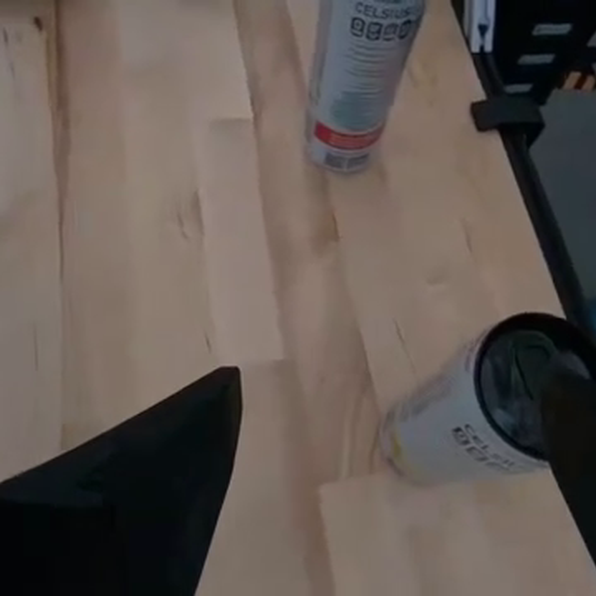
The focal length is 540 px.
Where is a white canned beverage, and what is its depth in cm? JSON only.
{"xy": [368, 27], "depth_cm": 27.4}
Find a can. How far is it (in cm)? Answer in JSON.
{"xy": [461, 432], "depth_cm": 20.4}
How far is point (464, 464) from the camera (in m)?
0.22
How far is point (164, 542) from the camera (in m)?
0.07
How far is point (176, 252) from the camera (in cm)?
35.6
